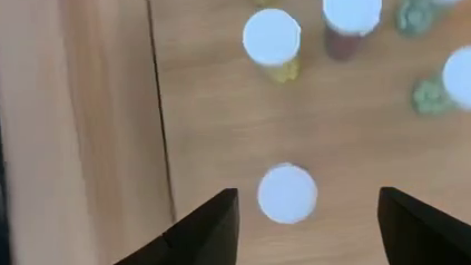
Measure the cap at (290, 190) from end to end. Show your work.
True size ≈ 2.6 cm
Edge pixels: (266, 215), (308, 173)
Size in the image = √((308 - 266)² + (215 - 173)²) = 59 px
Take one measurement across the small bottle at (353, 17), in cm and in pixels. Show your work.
True size ≈ 2.5 cm
Edge pixels: (324, 17), (380, 17)
Size in the image = 380 - 324 = 56 px
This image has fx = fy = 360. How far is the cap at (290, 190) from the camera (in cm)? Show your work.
Depth = focal length · true size / size in the image = 360 · 2.6 / 59 = 15.9 cm
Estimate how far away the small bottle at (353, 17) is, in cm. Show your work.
Depth = focal length · true size / size in the image = 360 · 2.5 / 56 = 16.1 cm
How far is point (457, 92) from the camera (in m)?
0.157
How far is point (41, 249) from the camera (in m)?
0.287
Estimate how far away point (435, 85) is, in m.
0.215
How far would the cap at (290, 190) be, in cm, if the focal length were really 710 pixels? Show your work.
Depth = focal length · true size / size in the image = 710 · 2.6 / 59 = 31.3 cm
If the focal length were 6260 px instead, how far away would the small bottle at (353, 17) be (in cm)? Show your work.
Depth = focal length · true size / size in the image = 6260 · 2.5 / 56 = 279.5 cm
